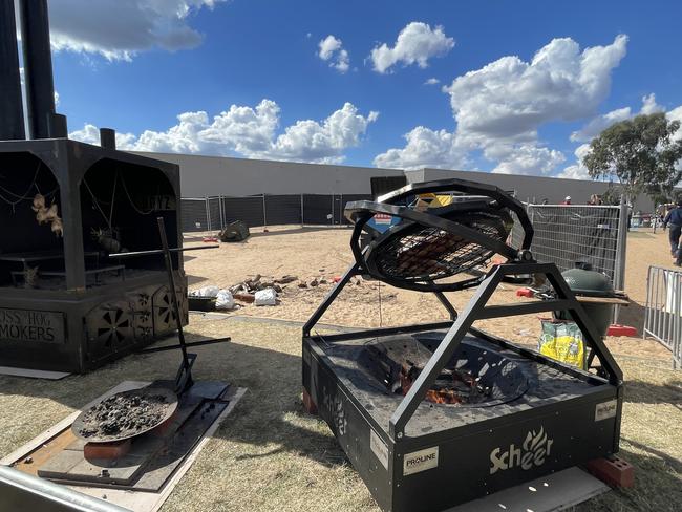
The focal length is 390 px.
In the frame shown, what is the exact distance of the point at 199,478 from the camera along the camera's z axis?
8.01 feet

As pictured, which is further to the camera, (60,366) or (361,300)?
(361,300)

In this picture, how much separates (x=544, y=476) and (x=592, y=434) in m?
0.37

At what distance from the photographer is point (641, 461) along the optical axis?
8.61ft

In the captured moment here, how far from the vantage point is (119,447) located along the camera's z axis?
2.57m

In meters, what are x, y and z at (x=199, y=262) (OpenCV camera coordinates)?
(-4.66, 0.23, 12.77)

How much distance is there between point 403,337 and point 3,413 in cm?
345

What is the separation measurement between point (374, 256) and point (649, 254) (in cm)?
1730

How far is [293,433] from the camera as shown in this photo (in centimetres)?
296

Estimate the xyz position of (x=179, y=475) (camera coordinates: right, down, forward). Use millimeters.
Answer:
(-1024, 1398, 2457)

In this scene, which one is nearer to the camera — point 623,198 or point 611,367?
point 611,367

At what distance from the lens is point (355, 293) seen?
8578 millimetres

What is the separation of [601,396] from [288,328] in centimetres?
422

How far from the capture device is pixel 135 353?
13.9 ft

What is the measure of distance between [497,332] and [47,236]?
6733 millimetres

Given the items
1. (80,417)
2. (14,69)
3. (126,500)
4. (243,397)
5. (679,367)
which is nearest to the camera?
(126,500)

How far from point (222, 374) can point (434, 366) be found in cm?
296

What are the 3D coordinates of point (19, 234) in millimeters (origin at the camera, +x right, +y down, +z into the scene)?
(-4332, -290, 5203)

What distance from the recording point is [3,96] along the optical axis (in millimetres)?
5227

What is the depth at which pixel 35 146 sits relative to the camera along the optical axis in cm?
376

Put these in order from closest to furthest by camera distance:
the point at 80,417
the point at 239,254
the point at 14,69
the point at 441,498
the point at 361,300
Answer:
the point at 441,498 → the point at 80,417 → the point at 14,69 → the point at 361,300 → the point at 239,254

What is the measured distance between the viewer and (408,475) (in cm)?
181

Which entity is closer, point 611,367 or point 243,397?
point 611,367
